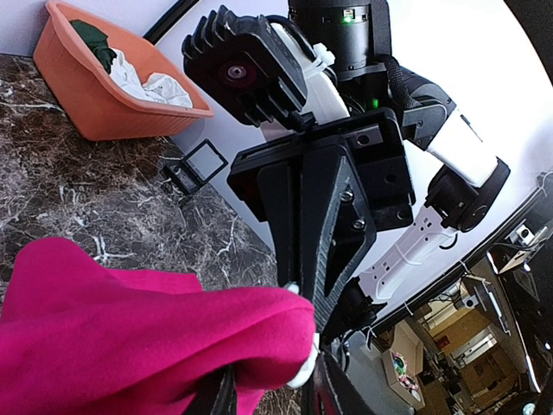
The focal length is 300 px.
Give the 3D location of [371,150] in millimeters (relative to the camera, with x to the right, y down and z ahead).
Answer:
(54, -31, 149)

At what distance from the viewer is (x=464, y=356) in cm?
365.0

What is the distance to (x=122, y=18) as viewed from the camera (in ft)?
1.65

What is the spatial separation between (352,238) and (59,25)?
44.1 centimetres

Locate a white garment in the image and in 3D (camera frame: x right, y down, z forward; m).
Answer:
[173, 92], at (-0.223, -0.271, 0.631)

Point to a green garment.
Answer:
(91, 39)

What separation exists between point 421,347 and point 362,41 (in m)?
1.08

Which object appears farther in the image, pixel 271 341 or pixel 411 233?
pixel 411 233

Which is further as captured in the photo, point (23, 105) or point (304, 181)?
point (23, 105)

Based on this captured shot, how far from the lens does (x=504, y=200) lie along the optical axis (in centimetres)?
65.3

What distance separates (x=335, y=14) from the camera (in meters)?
0.15

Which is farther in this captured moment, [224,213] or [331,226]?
[224,213]

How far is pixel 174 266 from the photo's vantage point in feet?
1.21

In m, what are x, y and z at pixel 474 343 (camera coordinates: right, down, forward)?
(3.370, 2.208, 3.693)

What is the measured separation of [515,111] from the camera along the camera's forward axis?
0.58 m

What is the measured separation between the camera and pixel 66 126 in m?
0.35

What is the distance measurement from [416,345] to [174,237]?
0.94 m

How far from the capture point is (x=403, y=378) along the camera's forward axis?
0.71m

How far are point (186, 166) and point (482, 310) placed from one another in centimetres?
99.7
